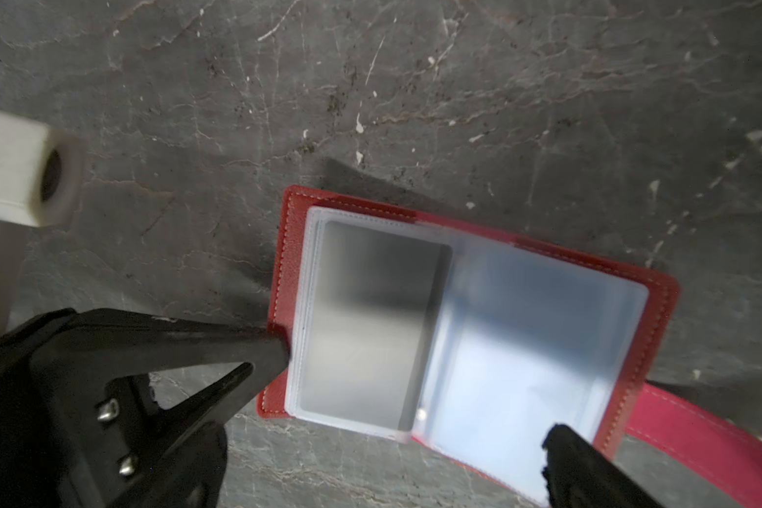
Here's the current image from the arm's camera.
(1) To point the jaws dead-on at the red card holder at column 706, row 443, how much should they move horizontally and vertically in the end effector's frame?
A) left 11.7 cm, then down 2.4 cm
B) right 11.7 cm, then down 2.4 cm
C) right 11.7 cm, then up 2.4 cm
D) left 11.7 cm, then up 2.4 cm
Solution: B)
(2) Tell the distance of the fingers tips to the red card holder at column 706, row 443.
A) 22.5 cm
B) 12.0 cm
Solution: B)
